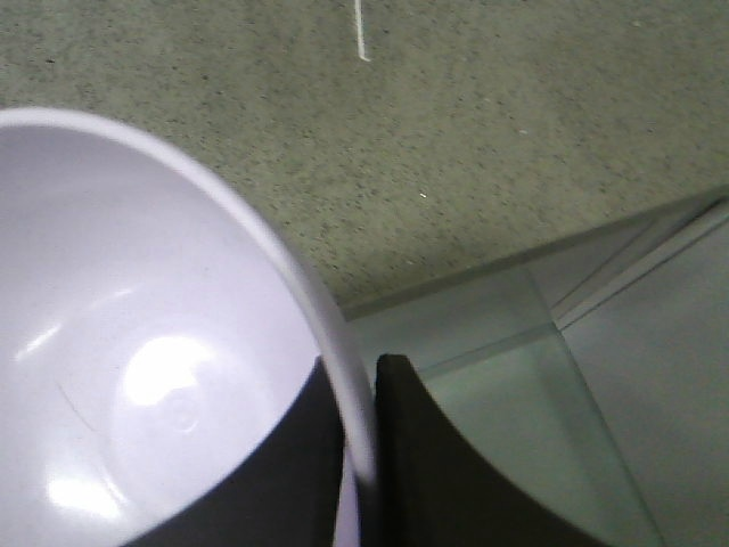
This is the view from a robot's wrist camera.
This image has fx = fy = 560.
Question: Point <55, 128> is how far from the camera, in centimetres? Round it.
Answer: 12 cm.

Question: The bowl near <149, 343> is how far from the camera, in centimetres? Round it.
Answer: 16 cm.

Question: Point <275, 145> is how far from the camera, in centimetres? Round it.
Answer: 41 cm.

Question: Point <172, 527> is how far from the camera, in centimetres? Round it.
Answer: 6 cm.

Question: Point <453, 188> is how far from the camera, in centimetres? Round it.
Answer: 40 cm.

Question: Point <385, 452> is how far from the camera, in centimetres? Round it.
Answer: 9 cm.

